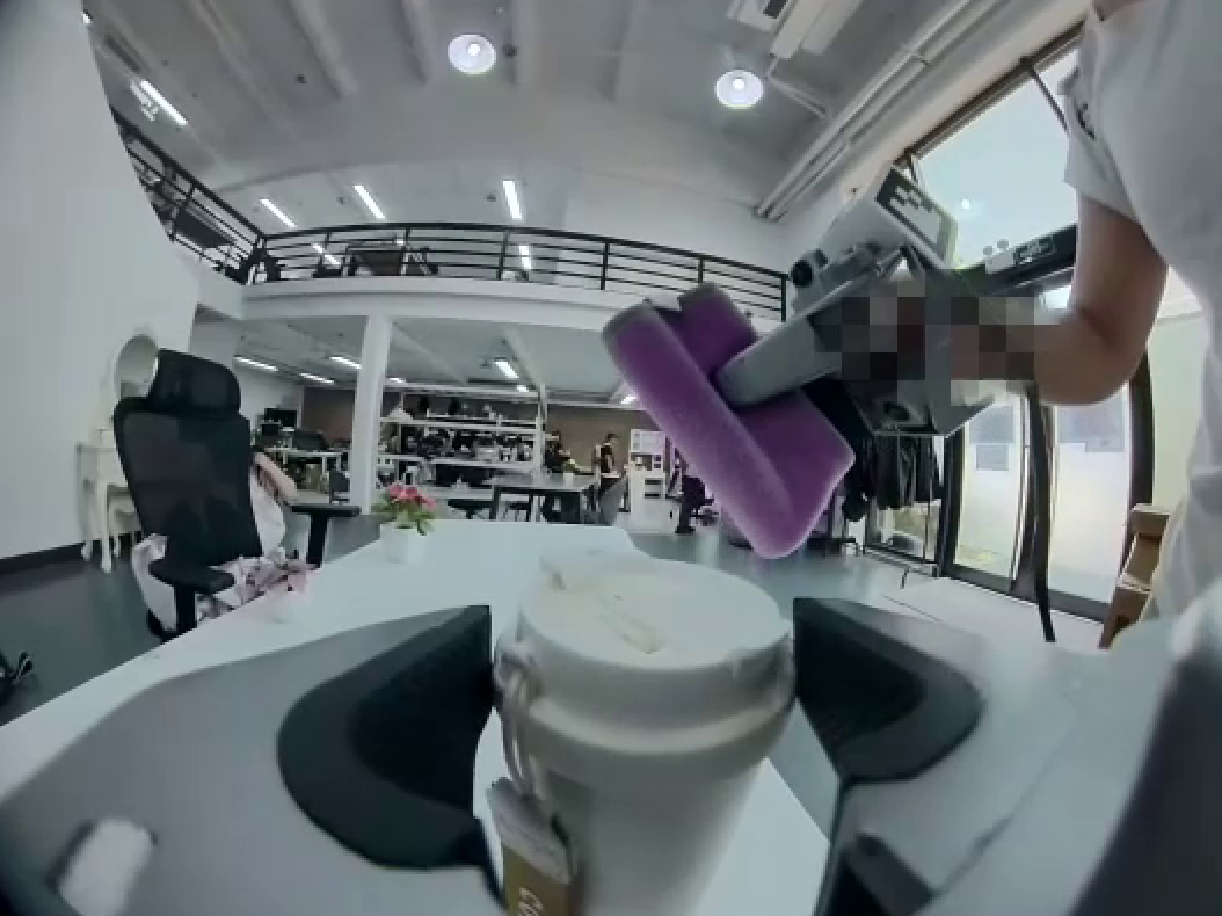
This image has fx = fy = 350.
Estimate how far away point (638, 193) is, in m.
4.480
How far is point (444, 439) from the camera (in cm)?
391.3
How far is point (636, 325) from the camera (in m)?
0.147
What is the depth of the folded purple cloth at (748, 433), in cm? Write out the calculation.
Actual span ~ 12.4 cm
Edge pixels: (641, 303), (818, 518)
Span in pixels = sqrt((818 - 641)**2 + (518 - 303)**2) = 278 px
Depth = focal length * actual span / span in pixels = 350 * 12.4 / 278 = 15.6 cm
